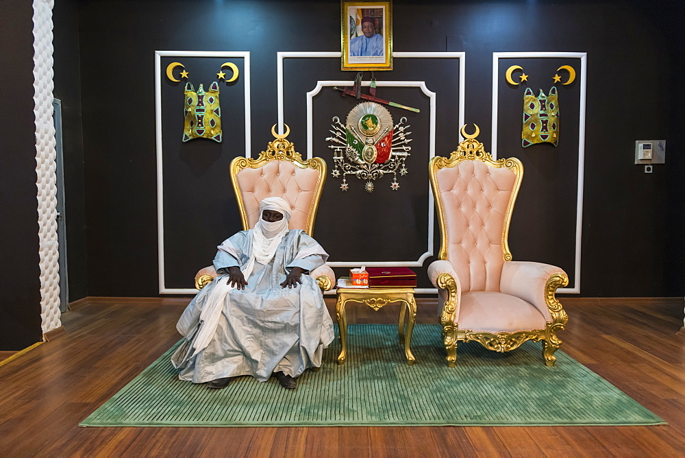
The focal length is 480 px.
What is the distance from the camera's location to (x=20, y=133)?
10.5 feet

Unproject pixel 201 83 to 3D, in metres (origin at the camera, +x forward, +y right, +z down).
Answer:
(4.52, -1.34, -1.38)

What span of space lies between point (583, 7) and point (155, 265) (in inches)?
189

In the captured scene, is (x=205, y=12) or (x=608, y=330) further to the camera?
(x=205, y=12)

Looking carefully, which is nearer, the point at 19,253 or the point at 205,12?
the point at 19,253

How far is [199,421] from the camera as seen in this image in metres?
2.17

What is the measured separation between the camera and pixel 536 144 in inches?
179

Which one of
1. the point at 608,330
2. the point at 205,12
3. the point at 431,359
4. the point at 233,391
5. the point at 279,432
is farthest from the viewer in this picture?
the point at 205,12

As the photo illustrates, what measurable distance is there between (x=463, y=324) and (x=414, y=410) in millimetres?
743

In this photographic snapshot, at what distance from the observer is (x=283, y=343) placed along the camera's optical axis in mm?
2676

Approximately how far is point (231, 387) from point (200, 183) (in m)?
2.48

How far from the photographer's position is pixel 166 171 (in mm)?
4559

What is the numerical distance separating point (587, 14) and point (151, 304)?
4998 mm

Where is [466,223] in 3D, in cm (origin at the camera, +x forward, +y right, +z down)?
(337, 88, -4)

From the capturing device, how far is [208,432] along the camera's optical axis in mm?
2078

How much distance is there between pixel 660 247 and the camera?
15.2ft

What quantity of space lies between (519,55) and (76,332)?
452 cm

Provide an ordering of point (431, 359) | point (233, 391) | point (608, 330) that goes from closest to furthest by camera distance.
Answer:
1. point (233, 391)
2. point (431, 359)
3. point (608, 330)

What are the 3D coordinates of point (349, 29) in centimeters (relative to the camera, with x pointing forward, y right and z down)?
(449, 7, -188)

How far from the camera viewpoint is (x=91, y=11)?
4.49 m

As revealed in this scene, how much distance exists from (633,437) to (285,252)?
2033mm

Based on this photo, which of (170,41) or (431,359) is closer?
(431,359)

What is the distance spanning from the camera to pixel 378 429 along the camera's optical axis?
2.11 m
